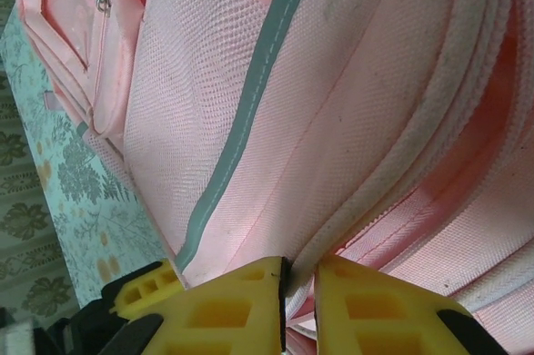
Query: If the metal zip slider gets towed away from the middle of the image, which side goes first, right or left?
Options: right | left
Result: left
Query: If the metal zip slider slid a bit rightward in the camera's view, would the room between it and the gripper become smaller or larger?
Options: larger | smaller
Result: smaller
